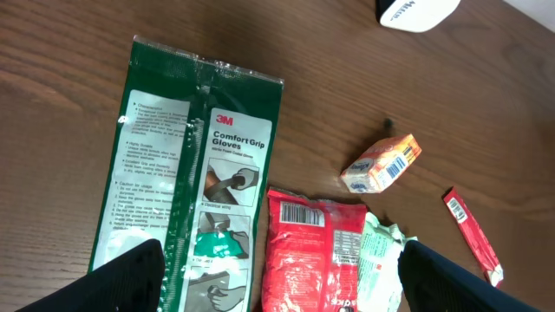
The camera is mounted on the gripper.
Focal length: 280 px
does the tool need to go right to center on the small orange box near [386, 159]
Yes
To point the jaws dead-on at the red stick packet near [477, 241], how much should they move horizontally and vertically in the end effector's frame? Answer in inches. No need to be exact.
right by 11, down by 8
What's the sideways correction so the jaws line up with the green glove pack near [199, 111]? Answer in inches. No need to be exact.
left by 3
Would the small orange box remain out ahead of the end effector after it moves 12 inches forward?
No
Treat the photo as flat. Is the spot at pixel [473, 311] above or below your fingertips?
Below
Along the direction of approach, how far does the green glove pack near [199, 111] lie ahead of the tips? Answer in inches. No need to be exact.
7
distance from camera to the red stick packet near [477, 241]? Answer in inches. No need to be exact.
15
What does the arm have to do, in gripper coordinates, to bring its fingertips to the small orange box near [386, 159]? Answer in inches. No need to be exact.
right by 4, down by 2, forward by 7
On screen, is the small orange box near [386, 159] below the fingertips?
No
